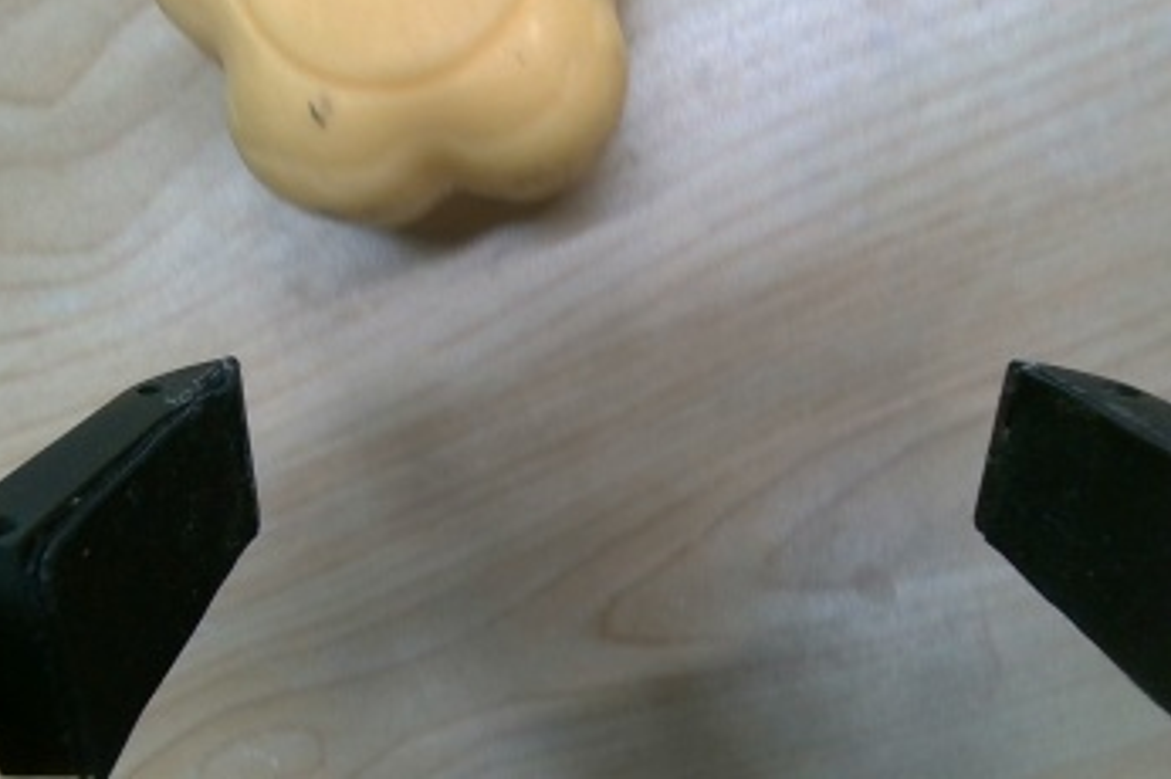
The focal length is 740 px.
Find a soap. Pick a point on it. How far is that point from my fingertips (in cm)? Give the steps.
Where the fingertips would meet: pixel (604, 386), depth ≈ 11.2 cm
Soap: pixel (424, 76), depth ≈ 8.7 cm
Ahead = object depth - fingertip depth = 8.7 - 11.2 = -2.5 cm
Right of the fingertips ≈ -2.3 cm
Down from the fingertips ≈ -3.7 cm
Straight-line distance = √(ahead² + right² + down²) = √((-2.5)² + (-2.3)² + (-3.7)²) = 5.0 cm
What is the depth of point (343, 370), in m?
0.12
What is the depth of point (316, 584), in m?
0.13
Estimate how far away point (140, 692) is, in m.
0.07
